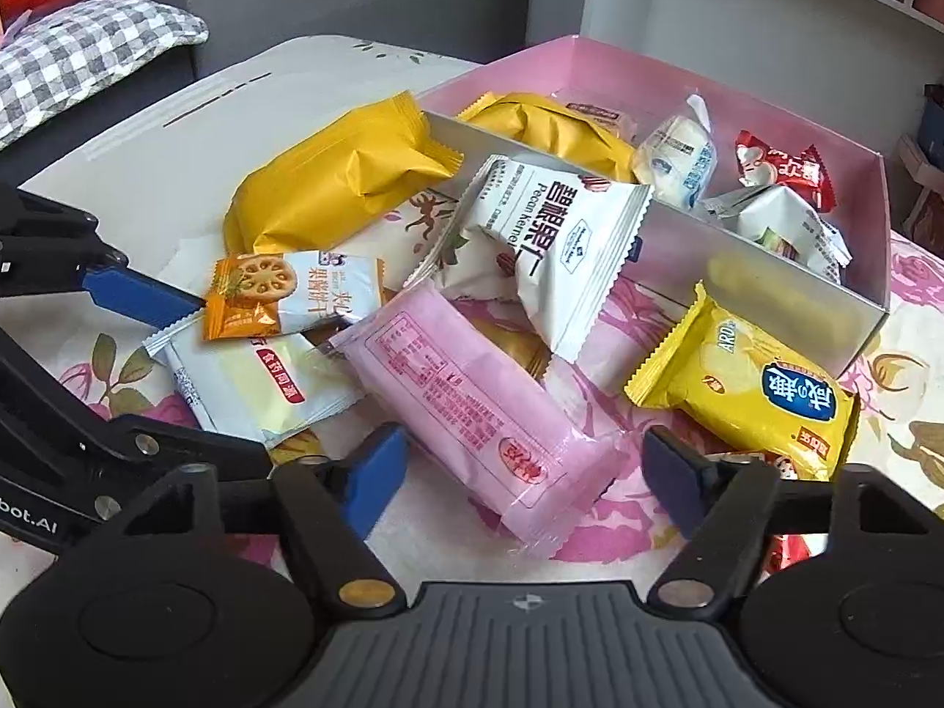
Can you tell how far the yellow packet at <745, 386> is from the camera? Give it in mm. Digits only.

184

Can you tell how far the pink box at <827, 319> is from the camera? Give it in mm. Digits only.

204

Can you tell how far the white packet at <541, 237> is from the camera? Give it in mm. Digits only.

192

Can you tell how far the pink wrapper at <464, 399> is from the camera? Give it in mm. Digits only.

156

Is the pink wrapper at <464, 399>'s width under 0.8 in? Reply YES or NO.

NO.

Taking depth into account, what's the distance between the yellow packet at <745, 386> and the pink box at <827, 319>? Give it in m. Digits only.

0.056

